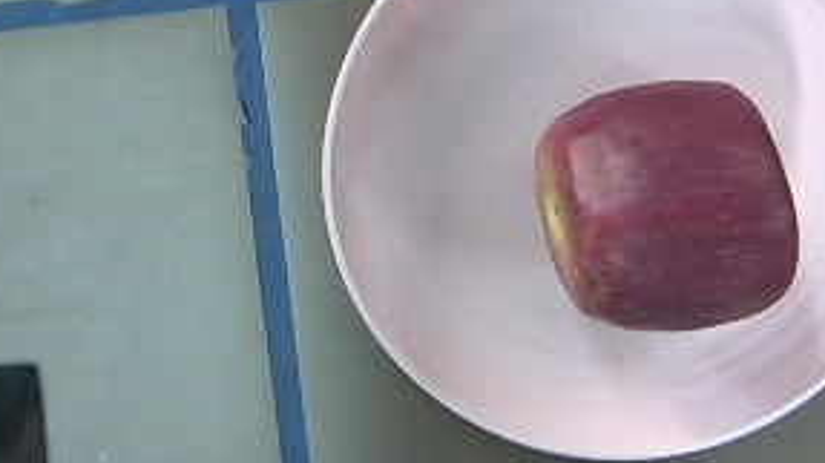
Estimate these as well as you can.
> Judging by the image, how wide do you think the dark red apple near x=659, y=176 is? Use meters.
0.070 m
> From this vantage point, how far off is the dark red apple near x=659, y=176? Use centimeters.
38.0 cm
